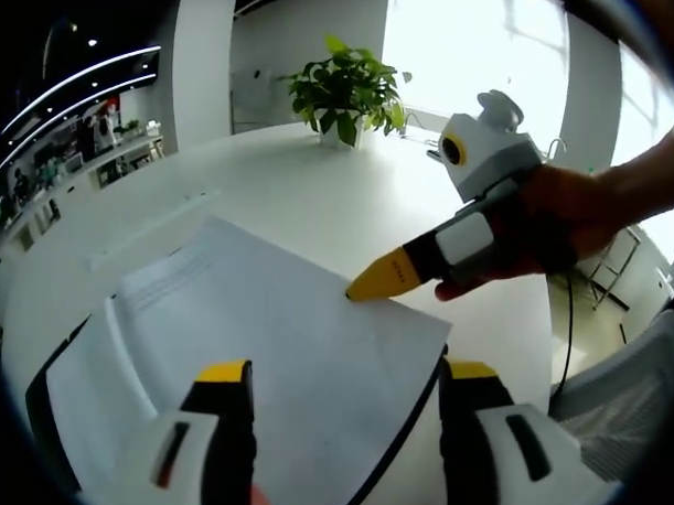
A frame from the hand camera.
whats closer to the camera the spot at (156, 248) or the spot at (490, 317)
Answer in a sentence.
The spot at (490, 317) sits closer.
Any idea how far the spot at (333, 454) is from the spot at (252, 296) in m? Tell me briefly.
0.150 meters
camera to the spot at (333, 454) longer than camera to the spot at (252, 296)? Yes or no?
no
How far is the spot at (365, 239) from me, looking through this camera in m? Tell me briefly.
Roughly 0.292 meters from the viewpoint.
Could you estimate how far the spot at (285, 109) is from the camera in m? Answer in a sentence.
I'd say 2.428 meters.
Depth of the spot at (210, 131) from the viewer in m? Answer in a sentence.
The depth is 2.165 meters.
